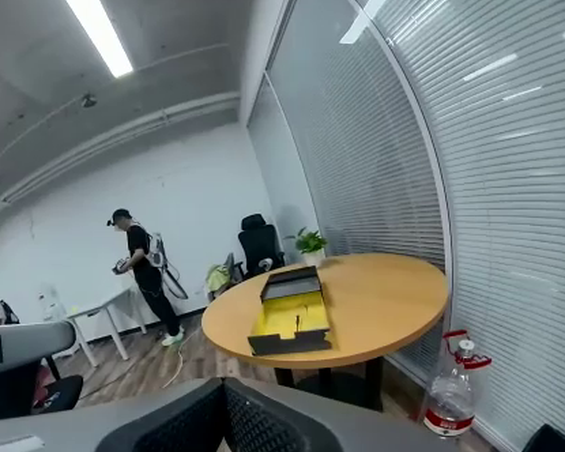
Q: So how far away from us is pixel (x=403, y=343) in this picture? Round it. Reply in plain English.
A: In this image, the depth of pixel (x=403, y=343) is roughly 0.4 meters.
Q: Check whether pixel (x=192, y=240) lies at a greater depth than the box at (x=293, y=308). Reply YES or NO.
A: YES.
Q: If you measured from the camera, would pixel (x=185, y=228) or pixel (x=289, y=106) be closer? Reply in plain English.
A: Of pixel (x=185, y=228) and pixel (x=289, y=106), the lower depth value goes to pixel (x=289, y=106).
